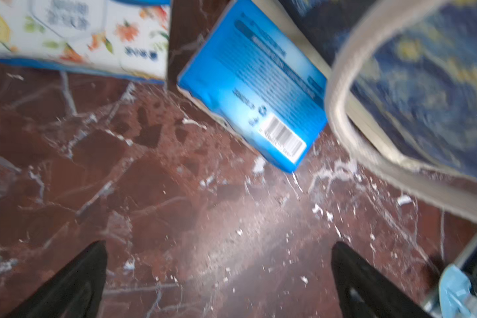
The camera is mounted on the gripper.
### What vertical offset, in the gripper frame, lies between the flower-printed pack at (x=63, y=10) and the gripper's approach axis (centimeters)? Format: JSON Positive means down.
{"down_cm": -8.7}

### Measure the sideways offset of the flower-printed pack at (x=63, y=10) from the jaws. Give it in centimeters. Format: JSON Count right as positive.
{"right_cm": -10.6}

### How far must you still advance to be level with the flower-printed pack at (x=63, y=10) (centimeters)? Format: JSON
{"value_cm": 10.4}

